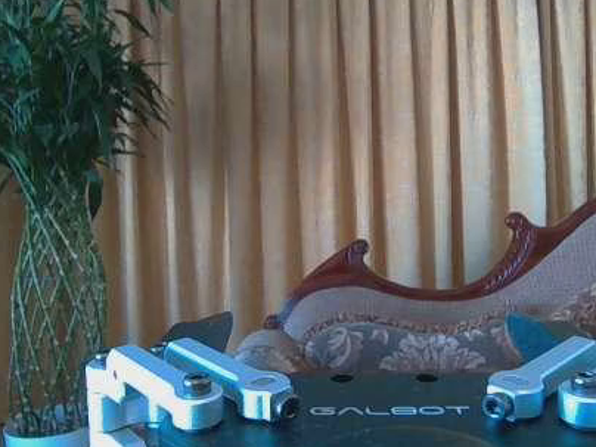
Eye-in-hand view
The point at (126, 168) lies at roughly 2.66 meters from the camera.
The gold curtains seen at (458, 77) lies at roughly 2.49 meters from the camera.
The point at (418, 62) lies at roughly 2.51 meters from the camera.
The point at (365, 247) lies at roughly 2.06 meters from the camera.
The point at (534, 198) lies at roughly 2.43 meters from the camera.
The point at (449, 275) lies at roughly 2.56 meters from the camera.
